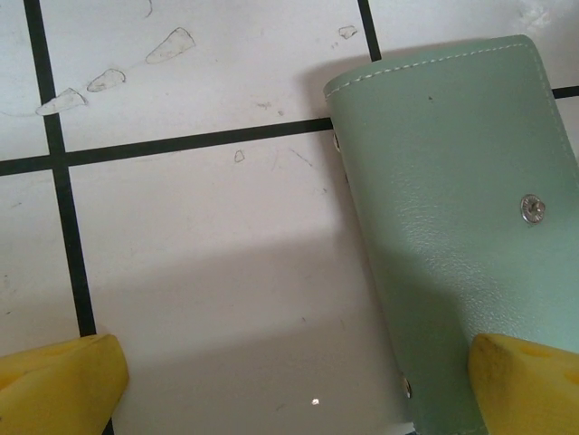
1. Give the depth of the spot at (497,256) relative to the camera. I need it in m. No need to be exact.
0.10 metres
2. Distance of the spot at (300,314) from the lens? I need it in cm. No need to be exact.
10 centimetres
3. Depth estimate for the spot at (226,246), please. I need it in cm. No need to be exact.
10 centimetres
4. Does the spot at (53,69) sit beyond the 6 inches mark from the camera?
no
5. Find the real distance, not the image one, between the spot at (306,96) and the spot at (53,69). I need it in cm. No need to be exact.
7 centimetres
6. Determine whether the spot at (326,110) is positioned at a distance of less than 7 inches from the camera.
yes
